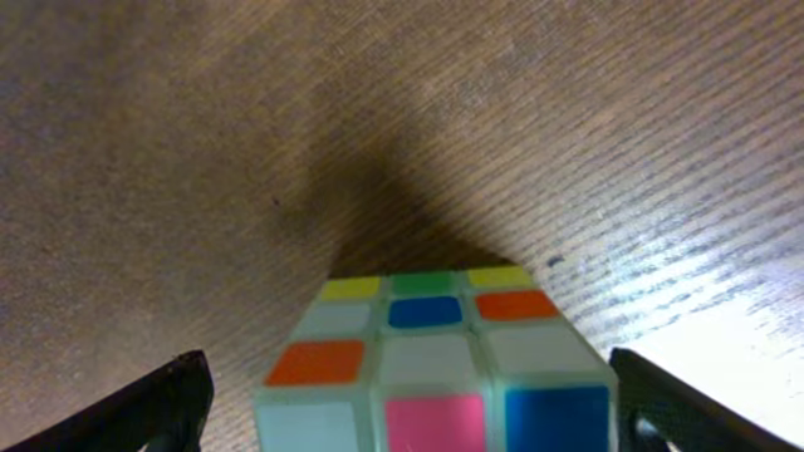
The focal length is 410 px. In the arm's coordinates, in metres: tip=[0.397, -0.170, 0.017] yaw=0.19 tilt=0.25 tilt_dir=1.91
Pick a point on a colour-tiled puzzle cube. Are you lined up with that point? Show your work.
Colour-tiled puzzle cube: at (436, 362)
Going straight down, the gripper lands at: (401, 329)
Gap right in the image ≈ 0.007 m
Gap up in the image ≈ 0.016 m (as if seen from straight overhead; perspective puts the point's pixel below the landing spot)
Image right, in the arm's axes = (cos(yaw), sin(yaw)) = (cos(0.19), sin(0.19)) = (0.982, 0.189)
Image up, in the arm's axes = (-sin(yaw), cos(yaw)) = (-0.189, 0.982)
Move = gap right × image right + gap up × image up = 0.007 × (0.982, 0.189) + 0.016 × (-0.189, 0.982) = (0.004, 0.017) m
Goal = tip + move = (0.397, -0.170) + (0.004, 0.017) = (0.401, -0.153) m
Length of the move = √(0.004² + 0.017²) = 0.017 m
Lined up (within 0.02 m)? 0.017 < 0.02, so yes
